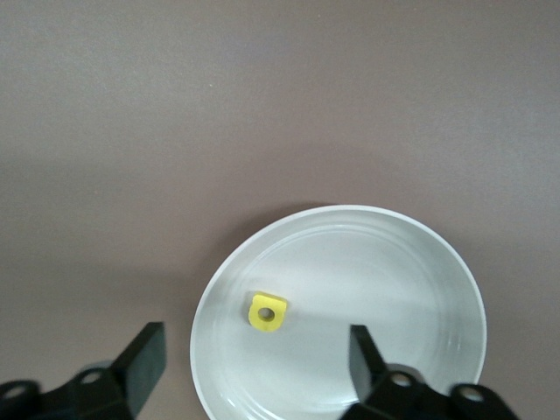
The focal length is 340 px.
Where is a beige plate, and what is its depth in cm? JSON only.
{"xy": [394, 280], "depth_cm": 23.6}
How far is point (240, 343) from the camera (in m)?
0.237
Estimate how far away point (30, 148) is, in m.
0.219
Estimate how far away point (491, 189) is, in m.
0.236
